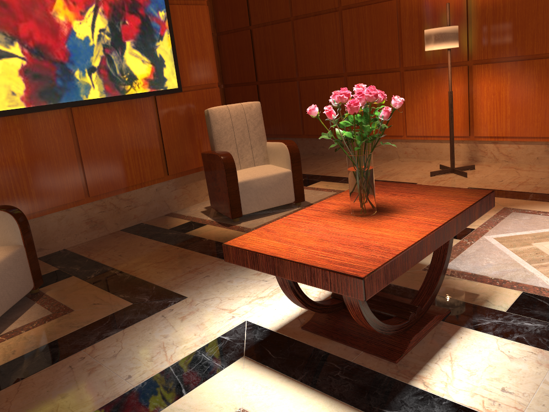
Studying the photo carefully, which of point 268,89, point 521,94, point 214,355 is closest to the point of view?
point 214,355

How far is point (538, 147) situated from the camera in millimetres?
4906

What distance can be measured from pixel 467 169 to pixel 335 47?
7.66 ft

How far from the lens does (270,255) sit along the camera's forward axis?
192 centimetres

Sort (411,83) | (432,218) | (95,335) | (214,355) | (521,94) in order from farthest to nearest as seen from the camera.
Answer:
(411,83) → (521,94) → (95,335) → (214,355) → (432,218)

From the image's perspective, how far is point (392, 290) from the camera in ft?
8.79

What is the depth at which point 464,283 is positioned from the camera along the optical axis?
2662 millimetres

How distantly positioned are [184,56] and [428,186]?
2.95m

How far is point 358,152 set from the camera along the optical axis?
2.15m

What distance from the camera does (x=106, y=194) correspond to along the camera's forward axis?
13.9 feet

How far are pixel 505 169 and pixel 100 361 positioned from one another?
13.9ft

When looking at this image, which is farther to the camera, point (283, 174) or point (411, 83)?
point (411, 83)

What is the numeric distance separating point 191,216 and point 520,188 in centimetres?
293

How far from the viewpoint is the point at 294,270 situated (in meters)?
1.84

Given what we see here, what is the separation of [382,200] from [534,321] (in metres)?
0.87

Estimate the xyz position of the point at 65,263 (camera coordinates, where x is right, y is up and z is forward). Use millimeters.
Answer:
(-1580, -430, 3714)

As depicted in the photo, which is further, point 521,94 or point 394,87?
point 394,87

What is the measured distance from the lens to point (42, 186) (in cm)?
383

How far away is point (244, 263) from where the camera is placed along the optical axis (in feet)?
6.69

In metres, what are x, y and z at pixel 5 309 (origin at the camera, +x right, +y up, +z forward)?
(-1.55, -0.59, 2.84)

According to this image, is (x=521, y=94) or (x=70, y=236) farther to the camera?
(x=521, y=94)

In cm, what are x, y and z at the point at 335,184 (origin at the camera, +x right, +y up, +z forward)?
(63, 22, 511)

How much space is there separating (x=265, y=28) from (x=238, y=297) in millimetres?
5079
